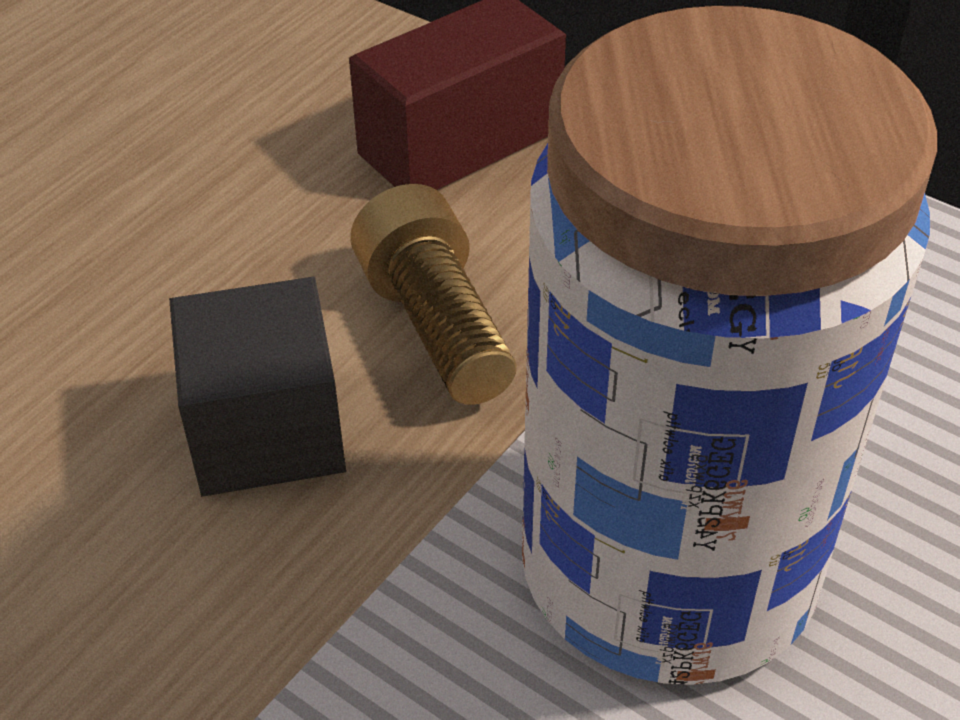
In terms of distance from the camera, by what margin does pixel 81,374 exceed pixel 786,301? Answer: Something like 0.158 metres.
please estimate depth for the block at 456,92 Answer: 0.416 metres from the camera.
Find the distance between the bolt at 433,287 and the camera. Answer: The depth is 0.375 metres.
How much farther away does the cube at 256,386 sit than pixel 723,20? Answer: Just about 0.076 metres.
